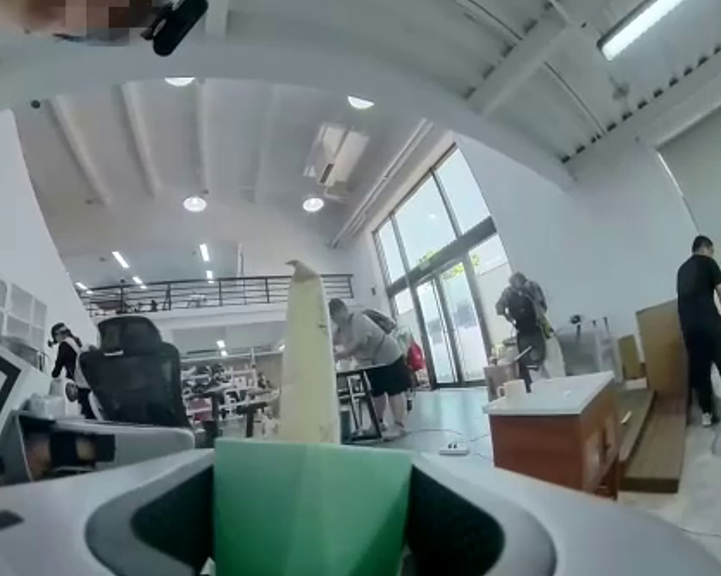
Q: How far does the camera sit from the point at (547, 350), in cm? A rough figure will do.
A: 246 centimetres
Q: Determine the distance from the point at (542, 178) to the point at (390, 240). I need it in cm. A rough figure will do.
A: 392 centimetres
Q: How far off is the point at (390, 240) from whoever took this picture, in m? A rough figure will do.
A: 6.68 metres
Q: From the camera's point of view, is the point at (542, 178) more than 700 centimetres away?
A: no
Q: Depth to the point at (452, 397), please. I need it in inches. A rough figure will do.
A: 157 inches
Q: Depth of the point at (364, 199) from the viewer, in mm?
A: 6127 millimetres
